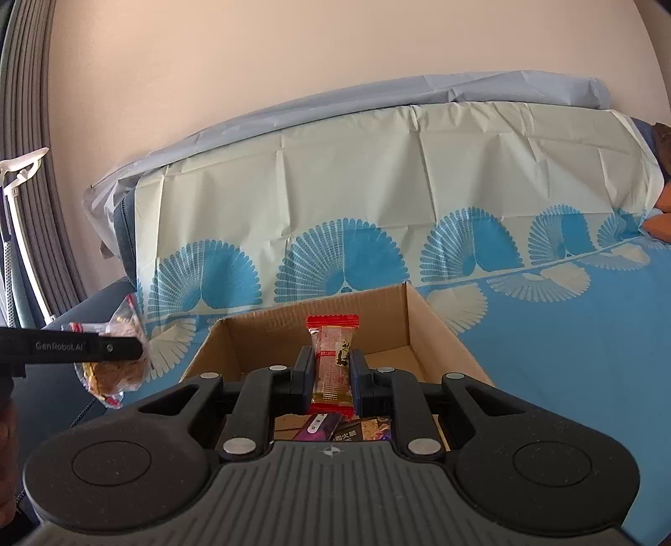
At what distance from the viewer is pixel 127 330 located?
0.208 metres

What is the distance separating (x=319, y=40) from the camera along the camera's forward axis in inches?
28.19

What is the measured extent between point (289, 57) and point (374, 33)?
0.873ft

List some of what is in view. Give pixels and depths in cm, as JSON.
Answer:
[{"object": "purple packet", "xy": [319, 424], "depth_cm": 30.1}, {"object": "plain wall", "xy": [336, 51], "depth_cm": 72.7}, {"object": "dark packet", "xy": [365, 429], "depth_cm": 30.2}, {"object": "red-ended wrapped candy", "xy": [334, 363], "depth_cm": 12.9}]

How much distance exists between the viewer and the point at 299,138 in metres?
0.669

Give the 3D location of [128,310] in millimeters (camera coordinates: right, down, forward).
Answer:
(-174, 25, 225)

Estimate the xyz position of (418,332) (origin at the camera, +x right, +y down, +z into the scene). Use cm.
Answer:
(11.5, 6.7, 40.6)

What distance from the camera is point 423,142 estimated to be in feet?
2.165

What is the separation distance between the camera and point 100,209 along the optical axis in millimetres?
722

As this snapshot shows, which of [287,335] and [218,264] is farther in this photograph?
[218,264]

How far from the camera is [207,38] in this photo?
694 mm

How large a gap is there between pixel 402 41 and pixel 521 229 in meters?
0.641

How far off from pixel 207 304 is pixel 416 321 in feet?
1.380

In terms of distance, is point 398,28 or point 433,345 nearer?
point 433,345

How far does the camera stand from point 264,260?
0.633 meters

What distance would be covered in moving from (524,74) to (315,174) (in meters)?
0.760

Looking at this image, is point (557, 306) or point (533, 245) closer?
point (557, 306)

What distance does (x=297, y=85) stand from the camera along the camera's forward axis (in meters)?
0.758
